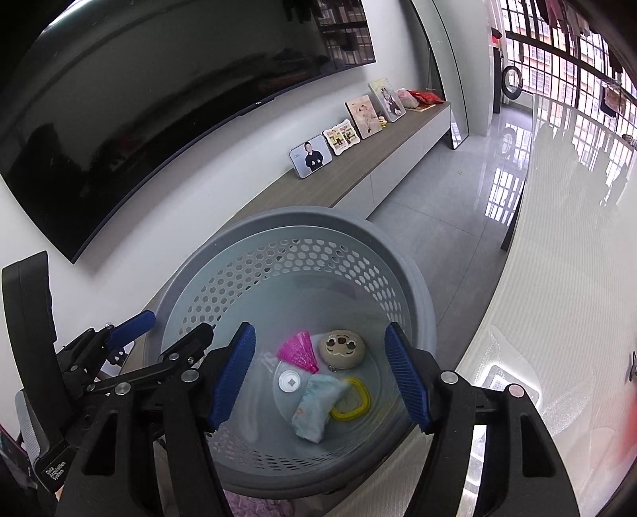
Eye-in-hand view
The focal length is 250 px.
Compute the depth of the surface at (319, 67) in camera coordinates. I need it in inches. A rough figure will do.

27

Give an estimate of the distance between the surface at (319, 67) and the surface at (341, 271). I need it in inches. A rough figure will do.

35

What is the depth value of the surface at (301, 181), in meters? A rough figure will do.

0.88

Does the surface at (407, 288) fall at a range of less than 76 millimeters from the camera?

no

